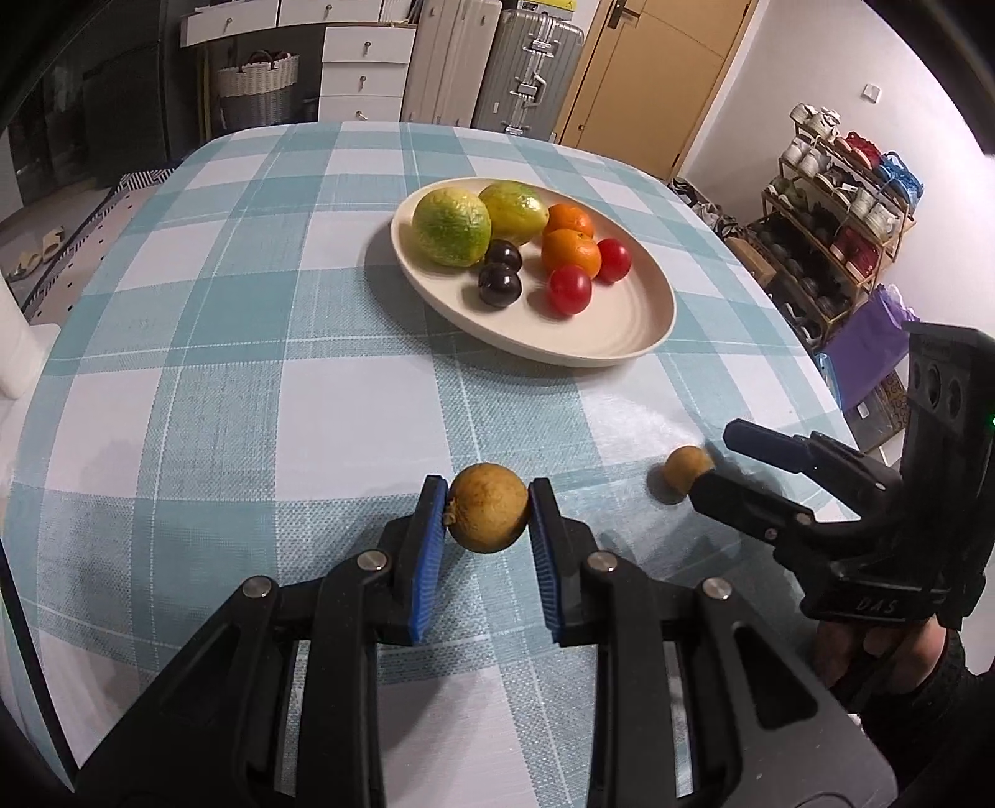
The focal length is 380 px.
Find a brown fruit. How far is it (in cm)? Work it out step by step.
Pixel: (489, 508)
Edges: (478, 553), (498, 464)
Span in pixels = sqrt((498 - 478)^2 + (553 - 464)^2) = 91 px
Physical span ≈ 2.8 cm
Depth = focal length * physical span / span in pixels = 380 * 2.8 / 91 = 11.7 cm
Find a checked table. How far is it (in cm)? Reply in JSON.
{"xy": [249, 398], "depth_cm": 15.5}
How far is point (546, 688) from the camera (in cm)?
11.3
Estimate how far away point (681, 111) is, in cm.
163.6
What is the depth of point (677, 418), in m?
0.21
